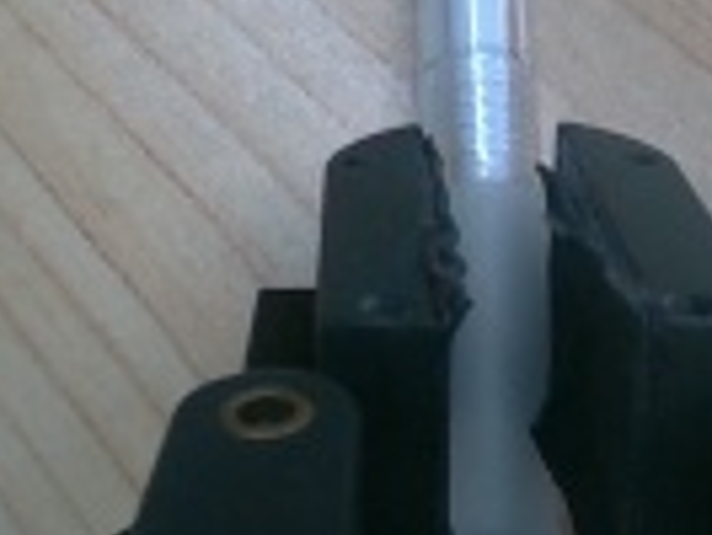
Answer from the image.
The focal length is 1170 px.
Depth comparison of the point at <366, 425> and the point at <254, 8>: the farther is the point at <254, 8>.
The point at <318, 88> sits one hundred twenty-one millimetres from the camera.
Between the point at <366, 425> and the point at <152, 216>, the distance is fifty-two millimetres.
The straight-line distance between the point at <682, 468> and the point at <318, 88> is sixty-three millimetres.
